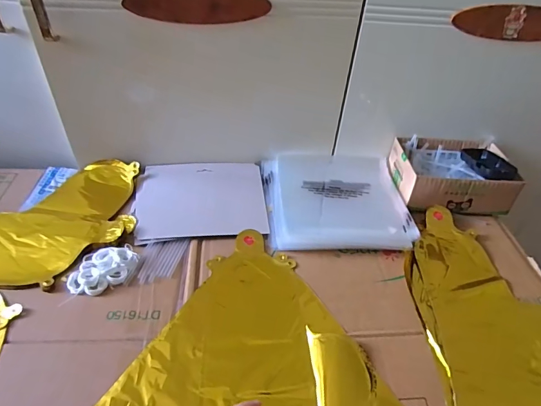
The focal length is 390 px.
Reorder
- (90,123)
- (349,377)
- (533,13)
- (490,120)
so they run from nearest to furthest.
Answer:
(349,377), (533,13), (90,123), (490,120)

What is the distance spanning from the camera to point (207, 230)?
592 millimetres

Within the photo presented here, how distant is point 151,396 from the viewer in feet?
1.37

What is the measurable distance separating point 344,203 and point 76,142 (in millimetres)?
467

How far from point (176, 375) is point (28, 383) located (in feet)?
0.51

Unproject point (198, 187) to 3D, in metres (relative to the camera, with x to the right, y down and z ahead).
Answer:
(-0.122, -0.027, 0.667)

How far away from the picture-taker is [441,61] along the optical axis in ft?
2.21

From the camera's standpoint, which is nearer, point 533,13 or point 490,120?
point 533,13

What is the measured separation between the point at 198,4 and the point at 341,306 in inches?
17.42

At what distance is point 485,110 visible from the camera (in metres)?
0.73

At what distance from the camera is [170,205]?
0.63m

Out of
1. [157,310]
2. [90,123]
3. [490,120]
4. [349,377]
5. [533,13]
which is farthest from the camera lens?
[490,120]

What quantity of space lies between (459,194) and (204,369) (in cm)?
47.5

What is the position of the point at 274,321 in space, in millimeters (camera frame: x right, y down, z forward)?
(5, 149, 492)

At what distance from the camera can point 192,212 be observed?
62.0cm

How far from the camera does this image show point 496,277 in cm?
57.1

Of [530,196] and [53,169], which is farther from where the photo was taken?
[530,196]

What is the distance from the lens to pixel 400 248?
0.58 metres

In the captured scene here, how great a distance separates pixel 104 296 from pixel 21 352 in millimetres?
103

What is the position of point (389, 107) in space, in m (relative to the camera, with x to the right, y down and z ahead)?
(0.221, -0.177, 0.723)

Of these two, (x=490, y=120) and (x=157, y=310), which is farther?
(x=490, y=120)

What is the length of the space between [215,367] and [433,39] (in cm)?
60.3

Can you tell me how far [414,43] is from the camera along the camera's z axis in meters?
0.66
